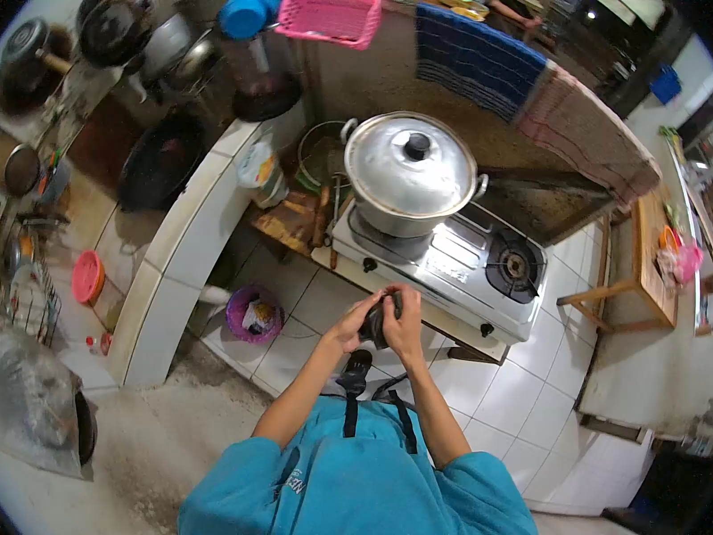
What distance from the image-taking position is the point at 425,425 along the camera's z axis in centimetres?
40.8

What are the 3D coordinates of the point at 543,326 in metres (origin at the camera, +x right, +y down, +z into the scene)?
(1.151, 0.354, 1.361)

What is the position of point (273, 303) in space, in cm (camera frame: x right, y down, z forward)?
(-41.6, 18.2, 132.4)

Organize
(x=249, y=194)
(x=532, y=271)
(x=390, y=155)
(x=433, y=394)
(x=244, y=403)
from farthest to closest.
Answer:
(x=244, y=403)
(x=249, y=194)
(x=532, y=271)
(x=390, y=155)
(x=433, y=394)

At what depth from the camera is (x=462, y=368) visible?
1.31 meters

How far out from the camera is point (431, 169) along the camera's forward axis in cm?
56.1

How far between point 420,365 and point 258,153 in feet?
2.29

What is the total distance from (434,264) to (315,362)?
1.553 feet

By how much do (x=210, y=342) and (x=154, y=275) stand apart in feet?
2.74

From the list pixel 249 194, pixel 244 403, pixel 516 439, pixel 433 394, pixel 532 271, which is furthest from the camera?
pixel 516 439

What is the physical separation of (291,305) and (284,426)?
100.8cm

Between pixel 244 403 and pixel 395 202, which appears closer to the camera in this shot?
pixel 395 202

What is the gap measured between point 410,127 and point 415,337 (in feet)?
1.55

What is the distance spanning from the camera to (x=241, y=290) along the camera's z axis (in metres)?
1.23

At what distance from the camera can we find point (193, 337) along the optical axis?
1.21 m

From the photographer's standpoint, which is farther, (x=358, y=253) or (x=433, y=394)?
(x=358, y=253)

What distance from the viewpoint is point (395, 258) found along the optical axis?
0.90 metres

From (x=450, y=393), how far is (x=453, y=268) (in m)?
0.87

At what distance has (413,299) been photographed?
0.47 meters

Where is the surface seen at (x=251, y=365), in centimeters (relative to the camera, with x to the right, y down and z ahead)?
(-55.8, 52.2, 131.2)

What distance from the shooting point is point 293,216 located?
92.2 centimetres

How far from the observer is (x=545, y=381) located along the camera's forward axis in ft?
4.20

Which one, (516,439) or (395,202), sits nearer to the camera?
(395,202)
